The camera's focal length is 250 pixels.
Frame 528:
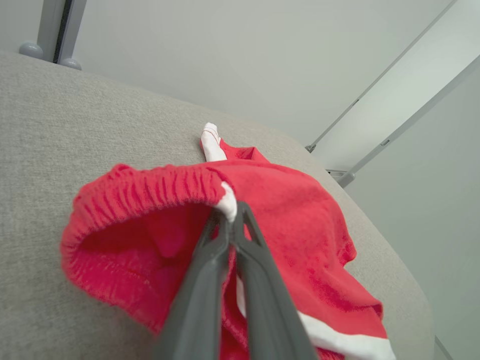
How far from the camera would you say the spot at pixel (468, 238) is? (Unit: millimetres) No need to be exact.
848 millimetres
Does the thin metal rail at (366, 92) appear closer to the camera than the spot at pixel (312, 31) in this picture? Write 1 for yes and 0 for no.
0
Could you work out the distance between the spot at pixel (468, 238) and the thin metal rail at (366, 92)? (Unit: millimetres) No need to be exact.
687 millimetres
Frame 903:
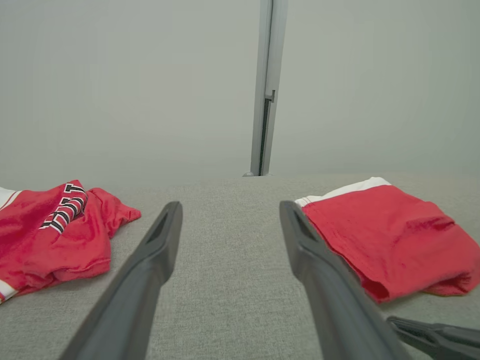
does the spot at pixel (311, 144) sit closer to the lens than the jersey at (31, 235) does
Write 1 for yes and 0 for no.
0
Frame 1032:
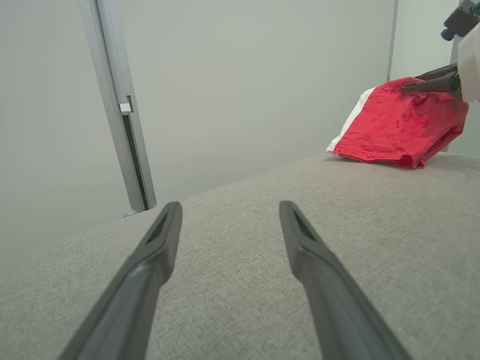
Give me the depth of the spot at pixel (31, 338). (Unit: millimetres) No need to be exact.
139 millimetres
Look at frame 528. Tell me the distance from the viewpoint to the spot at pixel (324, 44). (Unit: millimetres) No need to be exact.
780 millimetres
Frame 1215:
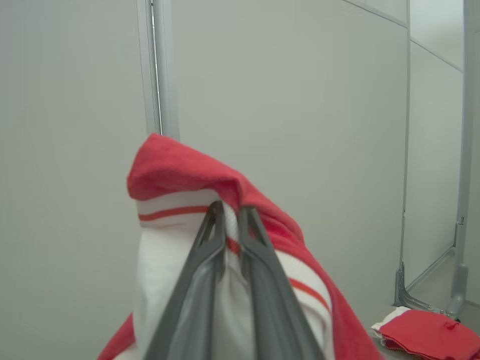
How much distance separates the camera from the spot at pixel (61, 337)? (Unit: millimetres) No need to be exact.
445 millimetres
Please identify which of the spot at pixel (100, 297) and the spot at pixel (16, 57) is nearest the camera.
The spot at pixel (16, 57)
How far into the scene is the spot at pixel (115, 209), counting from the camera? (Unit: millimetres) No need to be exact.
506 millimetres
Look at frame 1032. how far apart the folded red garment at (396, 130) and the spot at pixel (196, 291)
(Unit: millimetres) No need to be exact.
421 millimetres
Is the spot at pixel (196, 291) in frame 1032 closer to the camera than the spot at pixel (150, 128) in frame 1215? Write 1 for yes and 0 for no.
1
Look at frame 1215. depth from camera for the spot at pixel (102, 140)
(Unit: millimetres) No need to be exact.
488 millimetres
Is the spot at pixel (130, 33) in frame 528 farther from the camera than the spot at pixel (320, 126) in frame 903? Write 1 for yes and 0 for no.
0
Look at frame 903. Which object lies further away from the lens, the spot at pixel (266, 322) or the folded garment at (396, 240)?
The folded garment at (396, 240)
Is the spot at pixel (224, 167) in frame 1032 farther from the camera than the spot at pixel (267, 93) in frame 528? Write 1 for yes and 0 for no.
0
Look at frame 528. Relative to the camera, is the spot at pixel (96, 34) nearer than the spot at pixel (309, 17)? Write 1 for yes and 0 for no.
1
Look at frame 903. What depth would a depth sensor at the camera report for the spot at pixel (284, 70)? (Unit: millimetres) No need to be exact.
706 millimetres
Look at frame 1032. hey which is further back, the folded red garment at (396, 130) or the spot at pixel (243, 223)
The folded red garment at (396, 130)
